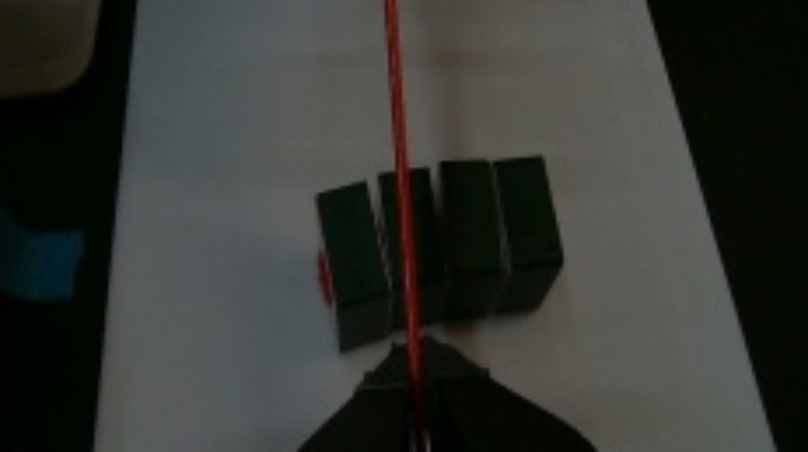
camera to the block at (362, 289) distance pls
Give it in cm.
18cm, roughly.
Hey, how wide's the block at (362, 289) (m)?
My estimate is 0.02m.
